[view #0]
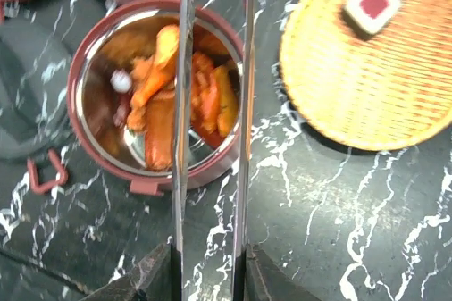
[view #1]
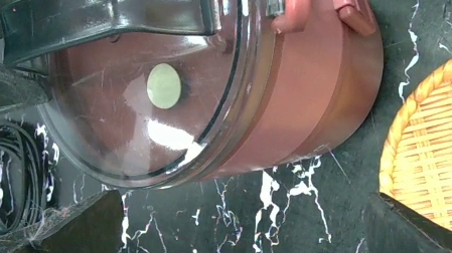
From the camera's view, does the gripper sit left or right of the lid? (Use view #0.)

right

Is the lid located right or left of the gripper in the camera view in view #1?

left

